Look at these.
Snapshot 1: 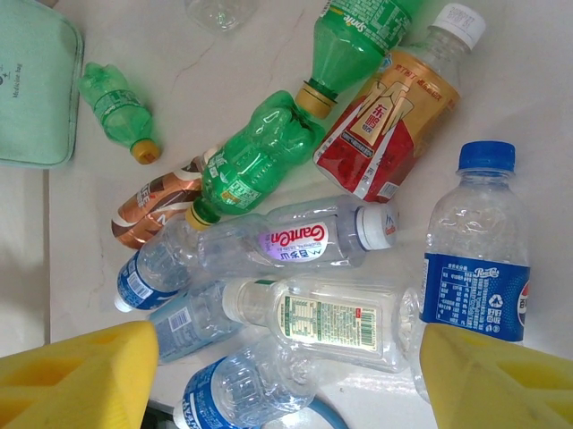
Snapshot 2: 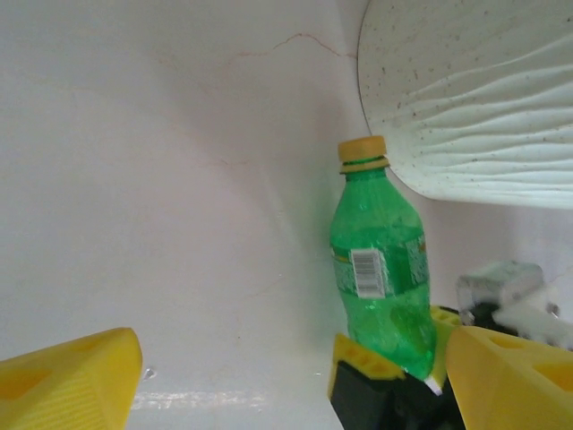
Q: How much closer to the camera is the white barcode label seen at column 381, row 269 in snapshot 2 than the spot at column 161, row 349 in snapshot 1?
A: 13.6 centimetres
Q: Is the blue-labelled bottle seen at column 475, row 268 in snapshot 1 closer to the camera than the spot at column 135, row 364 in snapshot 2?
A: No
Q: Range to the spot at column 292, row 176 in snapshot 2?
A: Around 25.3 centimetres
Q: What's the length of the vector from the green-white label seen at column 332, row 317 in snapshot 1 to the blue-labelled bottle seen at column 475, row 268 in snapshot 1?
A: Around 9.4 centimetres
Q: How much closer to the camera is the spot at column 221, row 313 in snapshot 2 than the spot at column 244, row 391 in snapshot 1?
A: 4.8 centimetres
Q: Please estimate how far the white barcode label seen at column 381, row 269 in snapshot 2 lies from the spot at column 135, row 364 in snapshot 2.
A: Around 15.4 centimetres
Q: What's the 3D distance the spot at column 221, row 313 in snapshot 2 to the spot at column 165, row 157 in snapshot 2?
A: Around 10.4 centimetres
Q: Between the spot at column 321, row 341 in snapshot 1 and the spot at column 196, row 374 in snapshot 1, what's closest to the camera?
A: The spot at column 321, row 341 in snapshot 1
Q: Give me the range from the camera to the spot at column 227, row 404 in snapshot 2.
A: Around 23.2 centimetres
